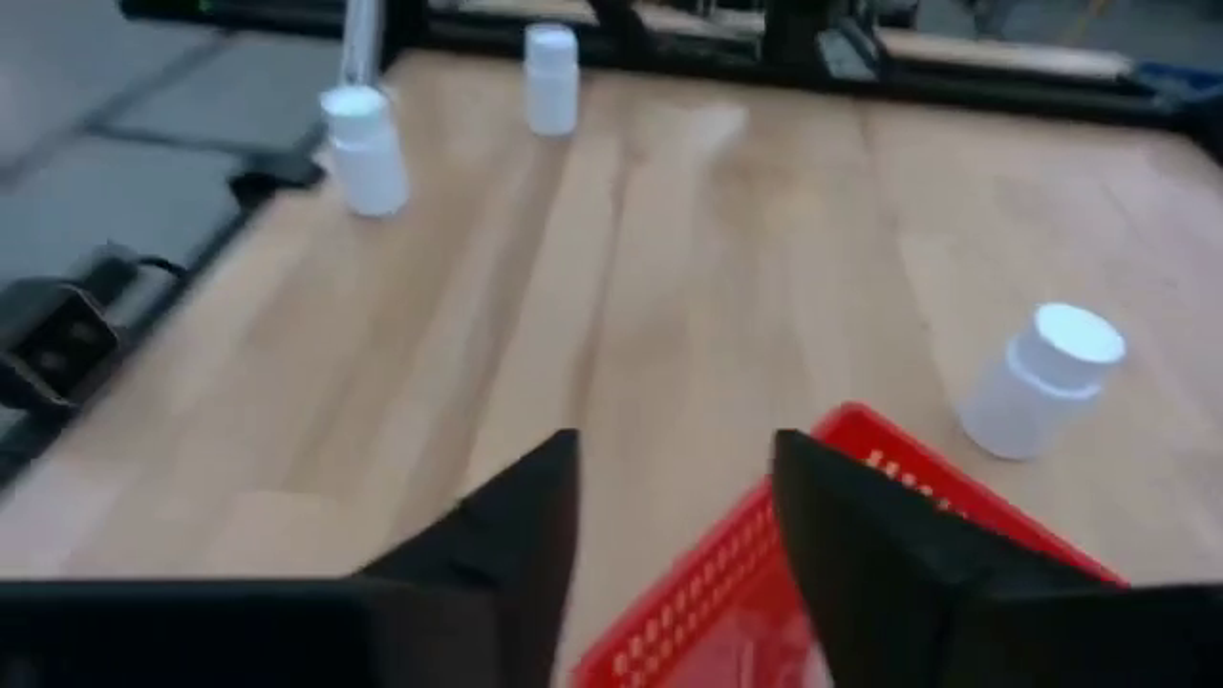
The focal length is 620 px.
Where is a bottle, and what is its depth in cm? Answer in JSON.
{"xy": [1042, 383], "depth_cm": 26.6}
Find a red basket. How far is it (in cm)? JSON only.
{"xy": [715, 631], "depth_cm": 23.4}
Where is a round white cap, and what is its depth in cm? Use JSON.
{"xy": [1072, 344], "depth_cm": 25.5}
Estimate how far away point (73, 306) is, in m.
0.277
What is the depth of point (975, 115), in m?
0.567
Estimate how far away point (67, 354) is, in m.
0.276
